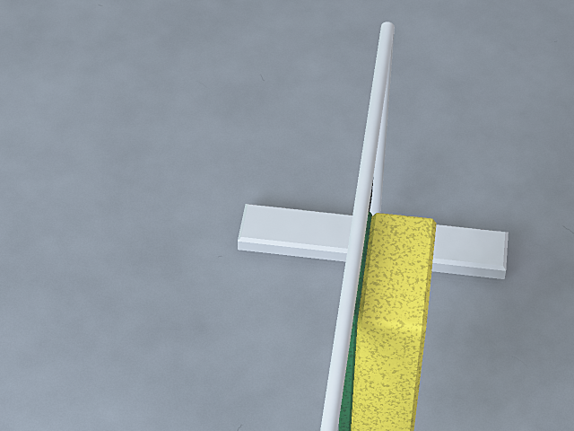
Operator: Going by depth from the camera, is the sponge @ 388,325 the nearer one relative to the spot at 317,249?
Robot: yes
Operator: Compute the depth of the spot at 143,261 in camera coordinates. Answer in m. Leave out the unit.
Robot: 0.903
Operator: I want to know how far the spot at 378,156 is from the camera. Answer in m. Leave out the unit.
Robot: 0.845
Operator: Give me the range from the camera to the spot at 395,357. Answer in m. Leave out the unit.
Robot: 0.679
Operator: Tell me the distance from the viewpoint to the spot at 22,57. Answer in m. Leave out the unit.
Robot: 1.019
